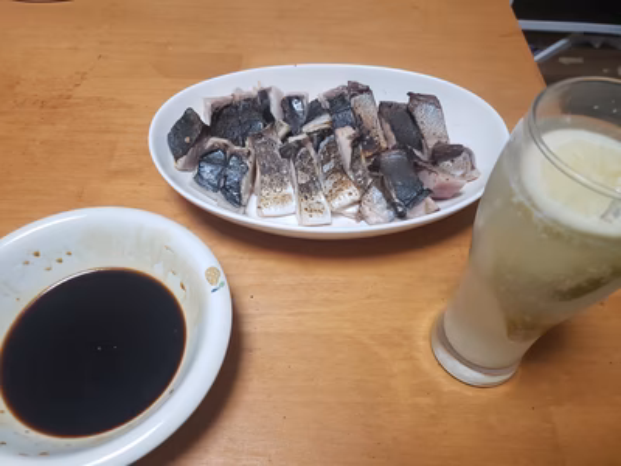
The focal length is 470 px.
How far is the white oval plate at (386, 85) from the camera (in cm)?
35.1
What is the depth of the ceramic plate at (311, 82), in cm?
35.1
